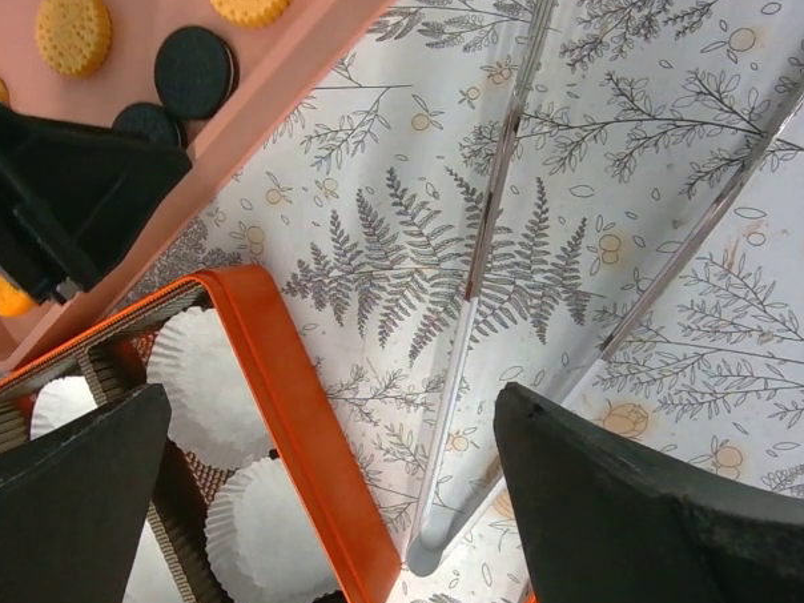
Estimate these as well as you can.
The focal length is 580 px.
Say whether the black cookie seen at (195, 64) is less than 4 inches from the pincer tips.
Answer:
nope
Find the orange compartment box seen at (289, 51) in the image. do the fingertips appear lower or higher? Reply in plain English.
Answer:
The fingertips are lower in the image.
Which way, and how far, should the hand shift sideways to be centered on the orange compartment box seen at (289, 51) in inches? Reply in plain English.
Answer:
Something like 0.7 inches left.
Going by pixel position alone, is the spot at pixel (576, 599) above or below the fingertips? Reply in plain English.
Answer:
The spot at pixel (576, 599) appears below the fingertips in the picture.
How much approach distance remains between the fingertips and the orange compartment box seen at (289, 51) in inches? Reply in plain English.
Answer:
7.2 inches or so.
